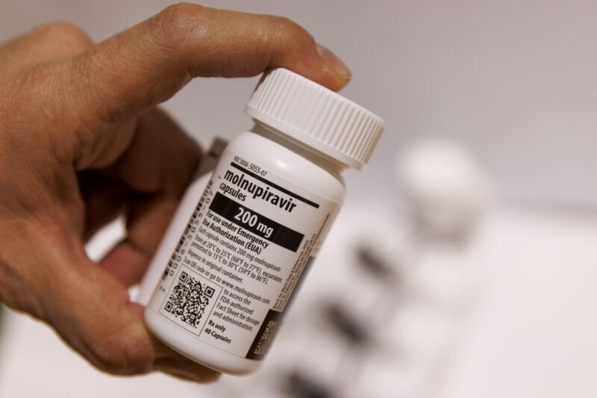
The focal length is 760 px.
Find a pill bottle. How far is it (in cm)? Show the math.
Position in the image: (259, 222)
Opposite edges: (189, 357), (330, 90)
Span in the image = √((330 - 189)² + (357 - 90)²) = 302 px
Real span ≈ 8.6 cm
Depth = focal length × real span / span in the image = 760 × 8.6 / 302 = 21.6 cm
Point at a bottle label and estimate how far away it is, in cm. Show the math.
Position in the image: (242, 257)
Opposite edges: (201, 340), (280, 177)
Span in the image = √((280 - 201)² + (340 - 177)²) = 181 px
Real span ≈ 5.2 cm
Depth = focal length × real span / span in the image = 760 × 5.2 / 181 = 21.8 cm
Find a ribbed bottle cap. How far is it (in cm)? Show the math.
Position in the image: (316, 117)
Opposite edges: (257, 87), (374, 145)
Span in the image = √((374 - 257)² + (145 - 87)²) = 131 px
Real span ≈ 3.8 cm
Depth = focal length × real span / span in the image = 760 × 3.8 / 131 = 22.0 cm
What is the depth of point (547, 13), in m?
0.301
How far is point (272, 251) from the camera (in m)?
0.215
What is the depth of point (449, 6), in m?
0.311
